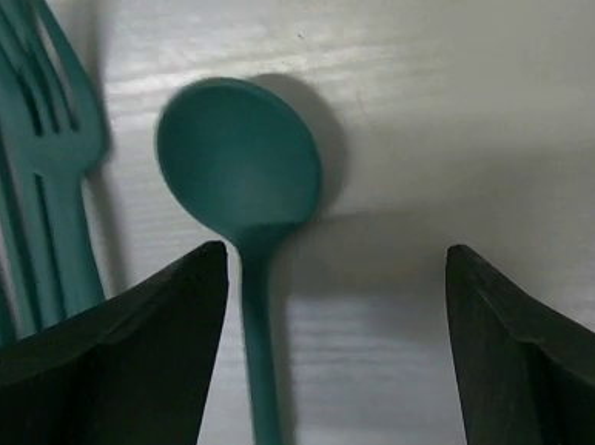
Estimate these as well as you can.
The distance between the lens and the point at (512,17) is 5.1 in.
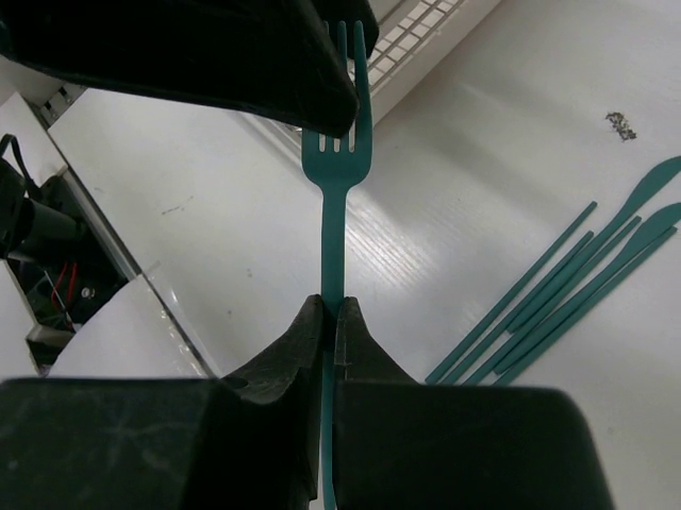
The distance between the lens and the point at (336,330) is 4.2 in.
